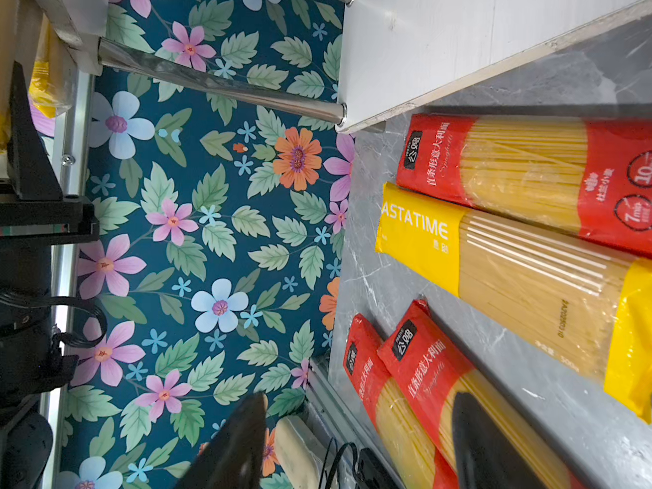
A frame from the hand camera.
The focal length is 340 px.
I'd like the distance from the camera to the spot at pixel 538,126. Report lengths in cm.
Around 23.1 centimeters
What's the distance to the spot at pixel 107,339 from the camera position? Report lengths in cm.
Around 53.6 centimeters
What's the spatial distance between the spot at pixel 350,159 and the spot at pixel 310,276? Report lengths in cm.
Around 22.5 centimeters
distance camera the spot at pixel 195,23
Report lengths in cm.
Around 50.5 centimeters
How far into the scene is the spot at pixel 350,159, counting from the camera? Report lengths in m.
Around 0.640 meters
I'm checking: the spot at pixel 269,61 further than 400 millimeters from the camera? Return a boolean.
True
